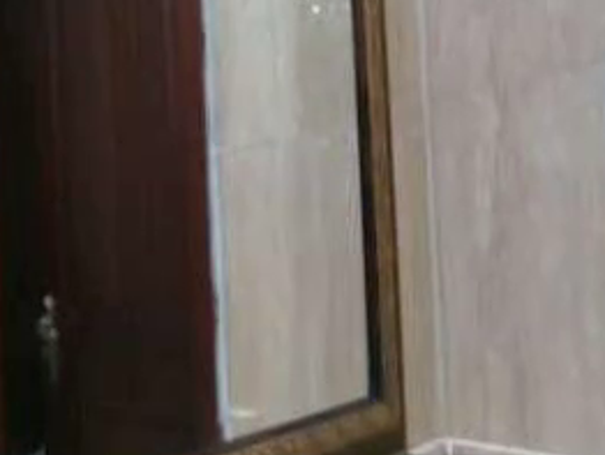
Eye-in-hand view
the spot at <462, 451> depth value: 84.5 cm
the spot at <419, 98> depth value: 87.4 cm
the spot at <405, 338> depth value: 82.9 cm
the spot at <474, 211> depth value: 85.3 cm
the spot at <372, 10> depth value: 84.0 cm
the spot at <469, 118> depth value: 85.7 cm
